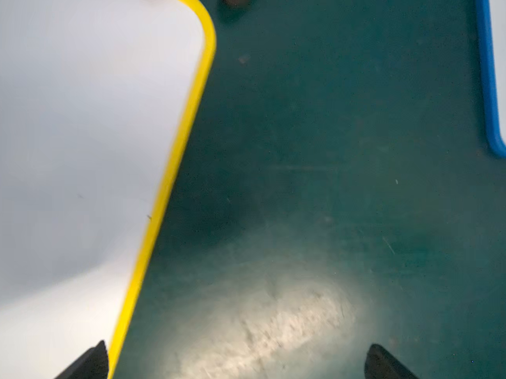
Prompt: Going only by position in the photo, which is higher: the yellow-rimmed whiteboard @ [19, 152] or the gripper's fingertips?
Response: In the photo, the yellow-rimmed whiteboard @ [19, 152] appears higher than the gripper's fingertips.

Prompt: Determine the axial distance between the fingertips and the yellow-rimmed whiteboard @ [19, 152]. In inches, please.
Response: Close to 2.3 inches.

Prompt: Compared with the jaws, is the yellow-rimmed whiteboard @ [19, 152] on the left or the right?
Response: Easy: left.

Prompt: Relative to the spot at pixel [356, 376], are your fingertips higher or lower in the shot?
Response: In the shot, the fingertips appear higher than the spot at pixel [356, 376].

